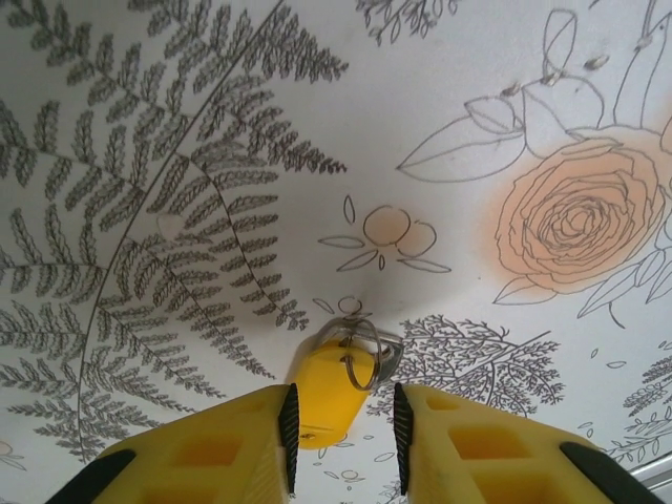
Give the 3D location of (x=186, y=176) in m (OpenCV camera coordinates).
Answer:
(-0.032, -0.016, 0.085)

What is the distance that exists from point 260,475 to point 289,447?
0.081 ft

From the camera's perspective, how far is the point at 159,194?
8.7 centimetres

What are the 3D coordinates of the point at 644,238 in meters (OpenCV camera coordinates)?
(0.072, -0.003, 0.096)

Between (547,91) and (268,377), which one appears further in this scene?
(268,377)

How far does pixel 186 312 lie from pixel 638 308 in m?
0.120

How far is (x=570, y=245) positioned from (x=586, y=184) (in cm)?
1.6

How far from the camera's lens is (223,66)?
0.074m

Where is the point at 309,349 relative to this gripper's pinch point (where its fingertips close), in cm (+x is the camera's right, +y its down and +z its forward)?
(-1.0, -0.8, 2.0)

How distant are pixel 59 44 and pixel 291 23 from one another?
0.041m

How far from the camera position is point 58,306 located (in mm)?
104

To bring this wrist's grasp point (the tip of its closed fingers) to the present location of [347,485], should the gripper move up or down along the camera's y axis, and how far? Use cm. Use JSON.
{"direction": "down", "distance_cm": 5.5}

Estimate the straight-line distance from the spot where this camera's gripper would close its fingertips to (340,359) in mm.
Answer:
19

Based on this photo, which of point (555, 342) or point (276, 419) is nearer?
point (276, 419)

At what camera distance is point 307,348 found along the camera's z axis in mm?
114

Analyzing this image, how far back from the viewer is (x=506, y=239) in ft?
0.313

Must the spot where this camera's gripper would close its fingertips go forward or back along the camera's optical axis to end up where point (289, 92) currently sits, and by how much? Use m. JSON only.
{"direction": "back", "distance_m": 0.017}

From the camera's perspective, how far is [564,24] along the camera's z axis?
0.071 m

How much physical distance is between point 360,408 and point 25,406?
0.104 meters

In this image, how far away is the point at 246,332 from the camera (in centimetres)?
11.0

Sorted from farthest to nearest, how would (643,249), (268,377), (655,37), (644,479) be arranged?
(644,479) → (268,377) → (643,249) → (655,37)

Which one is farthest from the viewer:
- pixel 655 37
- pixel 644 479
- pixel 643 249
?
pixel 644 479

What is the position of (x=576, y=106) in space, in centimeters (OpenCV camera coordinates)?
(4.6, -2.8, 7.9)

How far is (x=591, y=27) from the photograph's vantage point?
2.80 inches

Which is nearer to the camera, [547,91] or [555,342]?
[547,91]

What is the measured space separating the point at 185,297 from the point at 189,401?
4.2 centimetres

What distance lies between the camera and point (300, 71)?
0.244 ft
